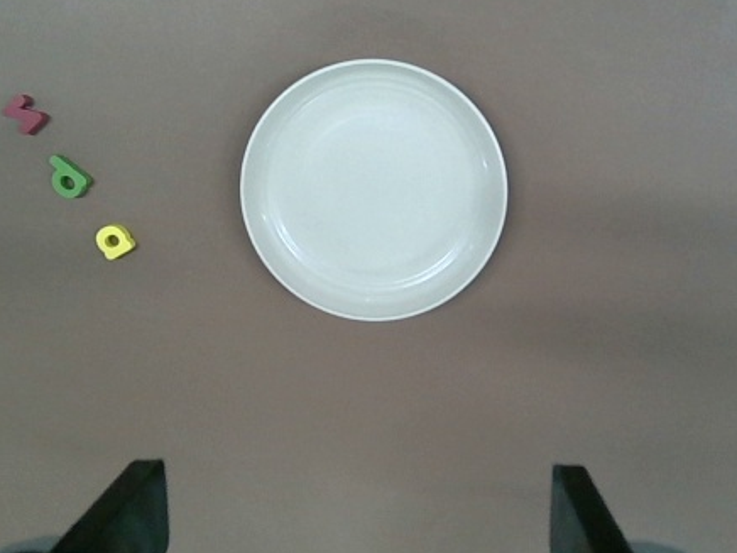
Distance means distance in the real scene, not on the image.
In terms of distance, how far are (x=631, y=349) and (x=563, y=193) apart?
0.145 metres

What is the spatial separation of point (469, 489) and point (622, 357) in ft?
0.586

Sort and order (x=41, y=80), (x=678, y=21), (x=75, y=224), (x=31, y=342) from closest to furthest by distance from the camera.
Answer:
(x=678, y=21)
(x=41, y=80)
(x=75, y=224)
(x=31, y=342)

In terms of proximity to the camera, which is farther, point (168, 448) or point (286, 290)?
point (168, 448)

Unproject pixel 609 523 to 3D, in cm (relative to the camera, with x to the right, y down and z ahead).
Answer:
(4.5, 4.6, 12.3)

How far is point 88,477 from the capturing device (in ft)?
2.013

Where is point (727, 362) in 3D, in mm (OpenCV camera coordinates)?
(298, 72, 528)

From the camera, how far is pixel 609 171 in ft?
1.601

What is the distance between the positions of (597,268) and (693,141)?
121 mm

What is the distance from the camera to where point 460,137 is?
1.566ft

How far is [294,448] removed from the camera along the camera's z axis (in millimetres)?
587

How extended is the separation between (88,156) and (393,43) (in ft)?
0.825

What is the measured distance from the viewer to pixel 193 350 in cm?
56.5

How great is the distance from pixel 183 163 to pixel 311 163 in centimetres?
10.1

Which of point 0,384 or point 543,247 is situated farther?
point 0,384

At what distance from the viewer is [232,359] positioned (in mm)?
564

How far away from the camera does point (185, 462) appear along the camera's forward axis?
1.970ft

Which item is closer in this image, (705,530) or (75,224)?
(75,224)

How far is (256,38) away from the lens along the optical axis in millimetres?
477

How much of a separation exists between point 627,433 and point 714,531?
0.132m

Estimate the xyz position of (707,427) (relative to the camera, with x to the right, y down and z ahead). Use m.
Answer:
(0.290, 0.129, 0.547)

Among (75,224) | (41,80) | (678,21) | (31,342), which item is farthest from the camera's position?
(31,342)

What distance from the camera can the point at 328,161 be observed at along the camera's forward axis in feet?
1.632
